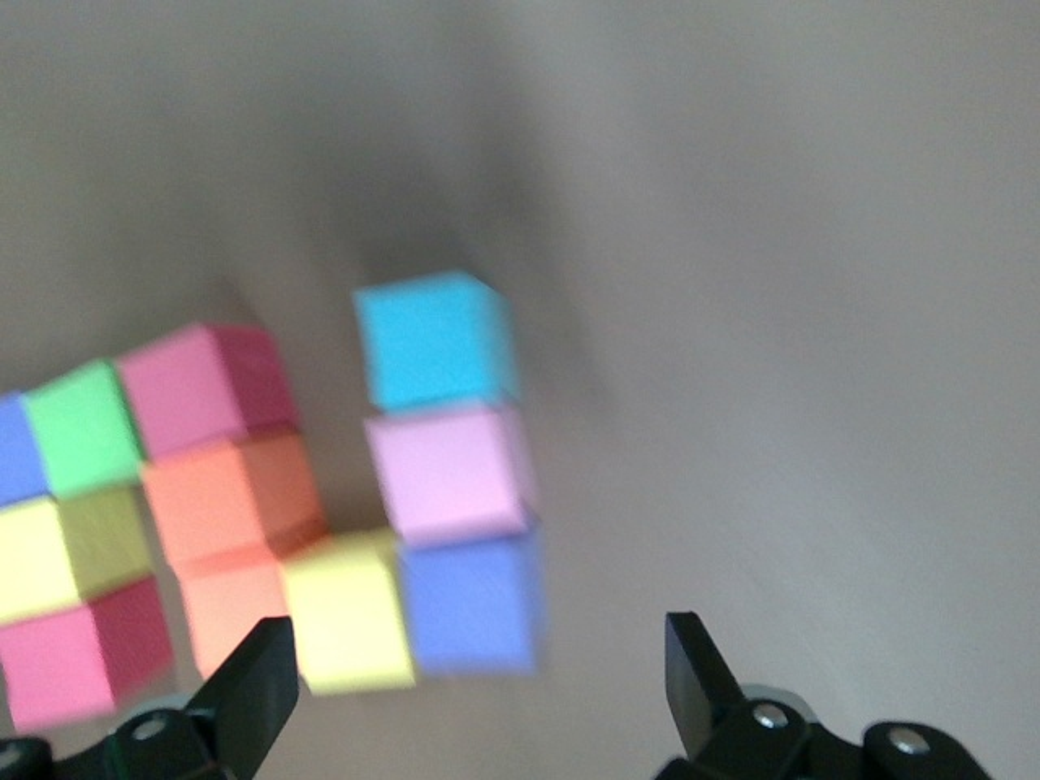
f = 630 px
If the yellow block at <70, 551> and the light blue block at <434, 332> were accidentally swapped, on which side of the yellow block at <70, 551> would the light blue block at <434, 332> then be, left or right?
left

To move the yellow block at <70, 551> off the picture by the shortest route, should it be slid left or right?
left

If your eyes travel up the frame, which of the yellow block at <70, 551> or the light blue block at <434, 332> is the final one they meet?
the light blue block

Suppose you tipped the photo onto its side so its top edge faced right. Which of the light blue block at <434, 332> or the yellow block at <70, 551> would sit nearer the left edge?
the yellow block

